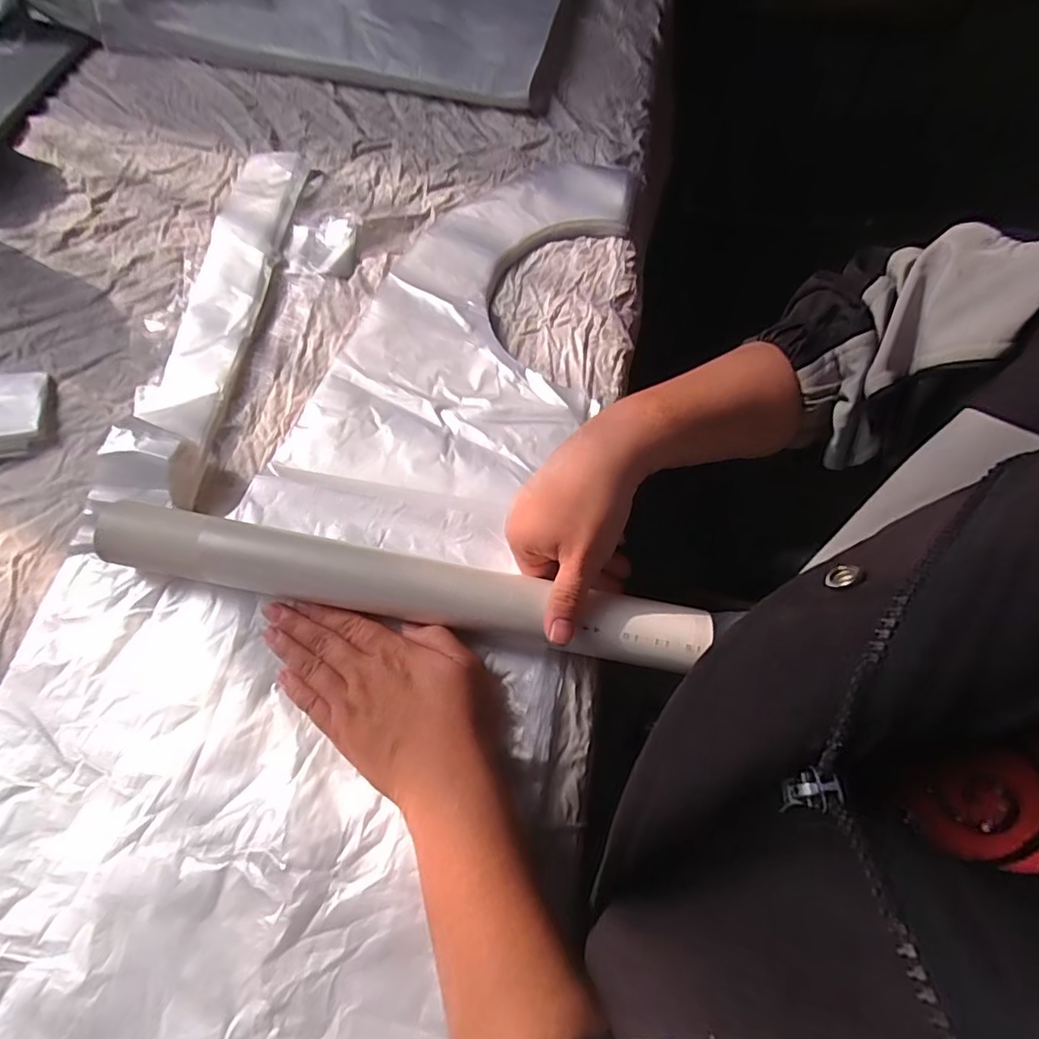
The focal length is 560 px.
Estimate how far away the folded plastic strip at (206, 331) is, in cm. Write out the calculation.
Endpoints: (258, 154), (138, 501)
True span ≈ 28.7 cm
Span in the image = sqrt((258 - 138)^2 + (501 - 154)^2) = 367 px
Depth = focal length * true span / span in the image = 560 * 28.7 / 367 = 43.8 cm
